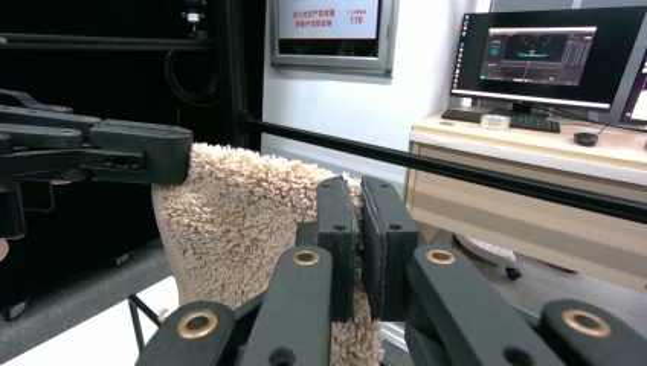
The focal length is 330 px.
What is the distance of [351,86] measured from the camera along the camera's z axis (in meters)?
1.399

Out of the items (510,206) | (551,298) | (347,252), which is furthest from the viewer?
(551,298)

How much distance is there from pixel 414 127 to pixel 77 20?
1.208 m

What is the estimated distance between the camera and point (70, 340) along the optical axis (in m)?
0.477

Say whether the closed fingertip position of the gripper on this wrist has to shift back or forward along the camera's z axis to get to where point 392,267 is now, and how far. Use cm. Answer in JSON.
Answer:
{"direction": "back", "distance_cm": 3.4}

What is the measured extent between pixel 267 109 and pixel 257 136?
0.802ft

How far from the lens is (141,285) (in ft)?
4.936

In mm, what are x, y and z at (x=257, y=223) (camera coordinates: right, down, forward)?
(-31, 19, 155)

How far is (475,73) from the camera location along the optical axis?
58.21 inches

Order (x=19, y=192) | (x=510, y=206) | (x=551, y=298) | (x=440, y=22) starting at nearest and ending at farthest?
(x=19, y=192), (x=510, y=206), (x=440, y=22), (x=551, y=298)

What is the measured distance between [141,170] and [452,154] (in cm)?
121.9

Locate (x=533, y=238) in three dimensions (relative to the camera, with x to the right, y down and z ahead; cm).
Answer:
(75.3, 20.0, 117.8)

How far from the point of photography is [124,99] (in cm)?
124.4

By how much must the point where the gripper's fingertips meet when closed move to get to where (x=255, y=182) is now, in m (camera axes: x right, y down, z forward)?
(-0.040, -0.007, 0.040)

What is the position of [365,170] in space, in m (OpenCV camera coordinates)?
(0.190, -0.057, 1.482)

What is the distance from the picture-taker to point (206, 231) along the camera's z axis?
159mm

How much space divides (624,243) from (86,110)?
5.999 feet

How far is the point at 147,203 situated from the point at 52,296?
53.3 centimetres

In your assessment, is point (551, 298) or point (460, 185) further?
point (551, 298)

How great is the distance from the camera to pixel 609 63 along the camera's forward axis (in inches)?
47.35

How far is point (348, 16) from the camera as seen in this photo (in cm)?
129.8

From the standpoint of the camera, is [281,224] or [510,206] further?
[510,206]

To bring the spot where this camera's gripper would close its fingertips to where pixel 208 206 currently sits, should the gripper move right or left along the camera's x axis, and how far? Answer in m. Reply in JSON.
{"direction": "left", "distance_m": 0.064}

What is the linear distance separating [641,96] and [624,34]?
0.227 m

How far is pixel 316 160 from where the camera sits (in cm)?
163.2

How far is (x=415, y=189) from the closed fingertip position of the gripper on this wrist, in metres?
1.350

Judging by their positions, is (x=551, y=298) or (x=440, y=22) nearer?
(x=440, y=22)
